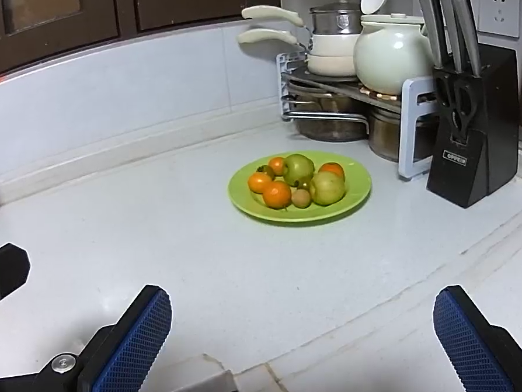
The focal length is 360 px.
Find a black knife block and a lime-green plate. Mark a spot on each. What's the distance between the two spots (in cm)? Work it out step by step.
Black knife block: pixel (473, 161), depth ≈ 47.2 cm
Lime-green plate: pixel (243, 198), depth ≈ 53.3 cm
Gap in the image plane ≈ 33.6 cm
Depth gap = 53.3 - 47.2 = 6.1 cm
Total distance = sqrt(gap in the image plane^2 + depth gap^2) = sqrt(33.6^2 + 6.1^2) = 34.1 cm
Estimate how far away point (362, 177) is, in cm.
56.9
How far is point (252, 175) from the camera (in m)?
0.563
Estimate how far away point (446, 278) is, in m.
0.382
